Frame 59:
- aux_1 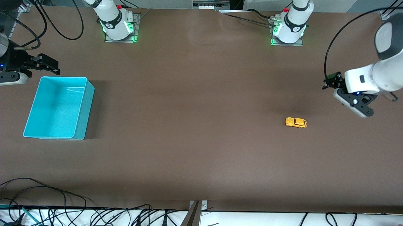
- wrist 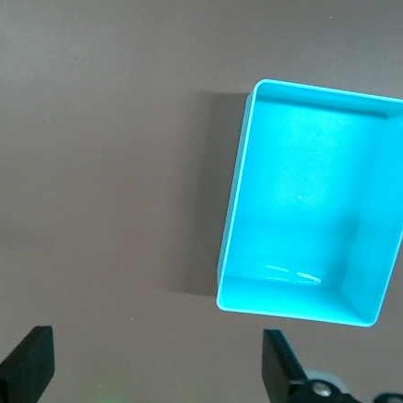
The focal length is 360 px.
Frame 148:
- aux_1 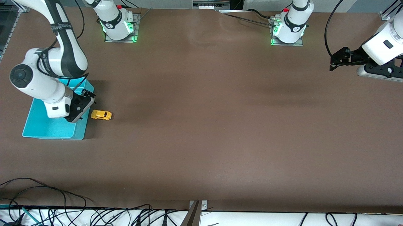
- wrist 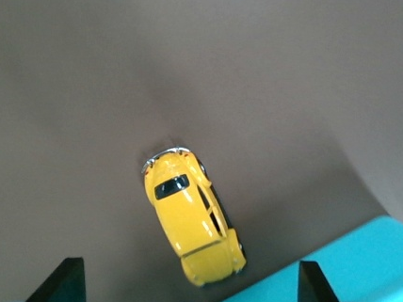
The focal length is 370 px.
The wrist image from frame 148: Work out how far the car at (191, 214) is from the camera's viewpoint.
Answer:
It's 26.0 centimeters away.
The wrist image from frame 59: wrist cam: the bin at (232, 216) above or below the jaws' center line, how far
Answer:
0.8 centimeters up in the wrist view.
